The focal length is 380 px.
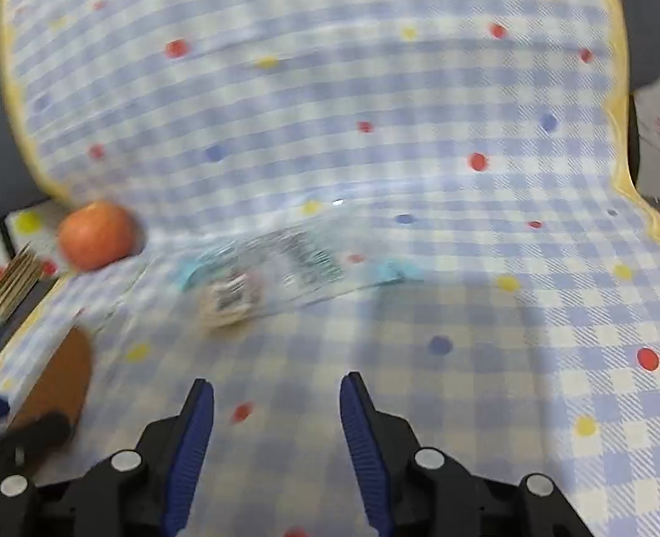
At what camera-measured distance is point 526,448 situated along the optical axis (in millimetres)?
133

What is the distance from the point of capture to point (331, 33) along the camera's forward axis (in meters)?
0.249

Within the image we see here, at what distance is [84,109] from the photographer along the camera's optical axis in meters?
0.271

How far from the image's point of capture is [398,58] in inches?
10.14

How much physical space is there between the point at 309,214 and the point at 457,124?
0.487ft

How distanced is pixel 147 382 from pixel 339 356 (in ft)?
0.337

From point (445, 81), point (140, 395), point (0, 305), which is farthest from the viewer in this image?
point (0, 305)

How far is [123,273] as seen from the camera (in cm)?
30.6

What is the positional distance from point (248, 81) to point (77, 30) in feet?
0.555

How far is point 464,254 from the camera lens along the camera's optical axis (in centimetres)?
24.0

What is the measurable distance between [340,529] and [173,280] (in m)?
0.210

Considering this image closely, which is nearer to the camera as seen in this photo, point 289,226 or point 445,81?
point 445,81

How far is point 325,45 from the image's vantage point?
0.838 feet

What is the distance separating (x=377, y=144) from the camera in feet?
1.007

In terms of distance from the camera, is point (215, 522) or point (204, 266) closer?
point (215, 522)

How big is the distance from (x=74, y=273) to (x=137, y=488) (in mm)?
364

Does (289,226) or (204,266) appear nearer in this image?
(204,266)

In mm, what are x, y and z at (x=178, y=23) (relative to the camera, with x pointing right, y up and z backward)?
(-109, 195, -238)

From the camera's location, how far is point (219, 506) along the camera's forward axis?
12.6cm

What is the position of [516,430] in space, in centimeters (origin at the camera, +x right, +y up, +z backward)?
(8.3, -6.6, -14.0)

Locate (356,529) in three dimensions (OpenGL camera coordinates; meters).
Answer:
(0.013, -0.094, -0.117)

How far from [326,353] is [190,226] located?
0.225 m

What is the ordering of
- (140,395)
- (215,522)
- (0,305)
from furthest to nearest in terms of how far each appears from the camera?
(0,305) > (140,395) > (215,522)
